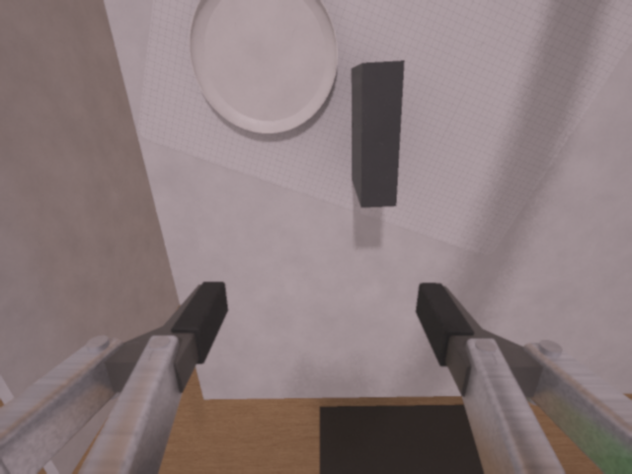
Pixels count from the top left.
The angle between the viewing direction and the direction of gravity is 25 deg.
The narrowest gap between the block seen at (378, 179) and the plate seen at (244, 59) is 1.9 cm.
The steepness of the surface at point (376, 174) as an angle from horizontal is 0 deg.
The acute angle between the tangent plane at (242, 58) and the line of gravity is 90 deg.
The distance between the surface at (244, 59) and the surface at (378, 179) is 23.4 cm.
